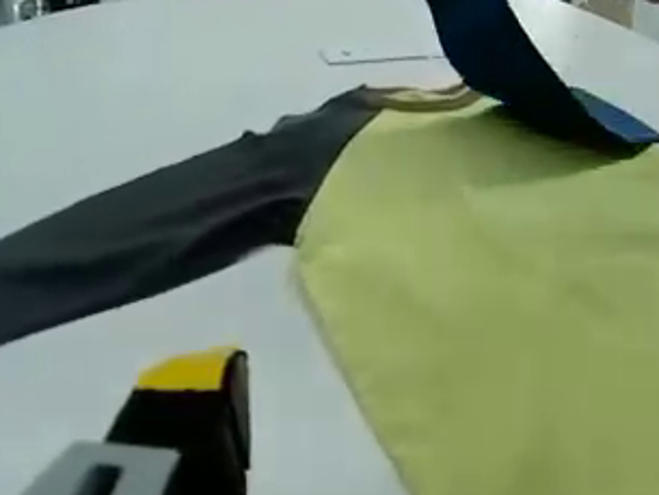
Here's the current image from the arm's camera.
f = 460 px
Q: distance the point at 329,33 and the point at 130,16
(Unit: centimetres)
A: 45.1 centimetres
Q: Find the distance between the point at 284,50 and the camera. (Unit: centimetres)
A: 55.8 centimetres
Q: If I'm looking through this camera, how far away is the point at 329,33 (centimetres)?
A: 62.4 centimetres
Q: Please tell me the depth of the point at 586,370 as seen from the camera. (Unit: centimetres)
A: 19.2 centimetres
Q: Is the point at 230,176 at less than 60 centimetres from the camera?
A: yes
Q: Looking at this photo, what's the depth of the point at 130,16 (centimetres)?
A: 76.3 centimetres
